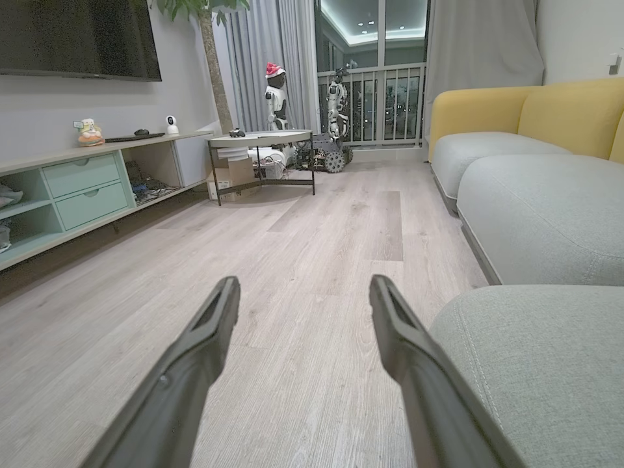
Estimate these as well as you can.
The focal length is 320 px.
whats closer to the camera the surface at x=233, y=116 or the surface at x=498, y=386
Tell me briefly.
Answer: the surface at x=498, y=386
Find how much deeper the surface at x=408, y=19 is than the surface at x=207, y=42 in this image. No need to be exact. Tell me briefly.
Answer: Just about 0.8 metres.
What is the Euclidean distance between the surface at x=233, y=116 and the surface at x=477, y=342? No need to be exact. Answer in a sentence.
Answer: It's about 3.4 metres.
